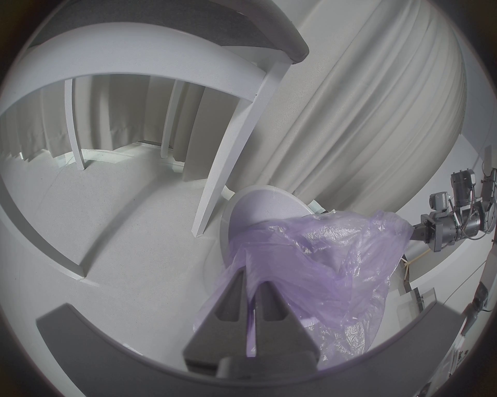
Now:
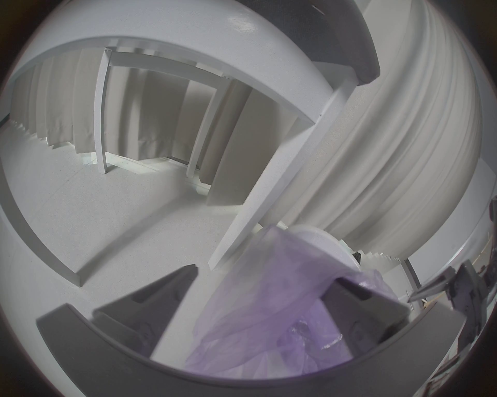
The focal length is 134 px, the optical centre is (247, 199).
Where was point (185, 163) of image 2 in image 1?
[158, 145]
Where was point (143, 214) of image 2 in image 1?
[127, 199]
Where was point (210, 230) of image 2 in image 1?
[190, 202]
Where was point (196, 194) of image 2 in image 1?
[172, 172]
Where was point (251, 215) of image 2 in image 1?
[216, 180]
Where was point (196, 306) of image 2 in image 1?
[187, 269]
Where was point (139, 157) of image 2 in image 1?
[113, 147]
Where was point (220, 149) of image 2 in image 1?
[189, 126]
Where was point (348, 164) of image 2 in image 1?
[311, 131]
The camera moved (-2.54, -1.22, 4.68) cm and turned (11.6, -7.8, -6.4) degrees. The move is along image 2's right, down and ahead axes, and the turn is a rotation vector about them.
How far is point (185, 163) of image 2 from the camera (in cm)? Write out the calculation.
In image 1: (158, 145)
Lens distortion: too large to triangulate
Estimated depth: about 53.8 cm
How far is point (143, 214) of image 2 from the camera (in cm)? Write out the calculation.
In image 1: (127, 199)
Lens distortion: too large to triangulate
Estimated depth: about 31.9 cm
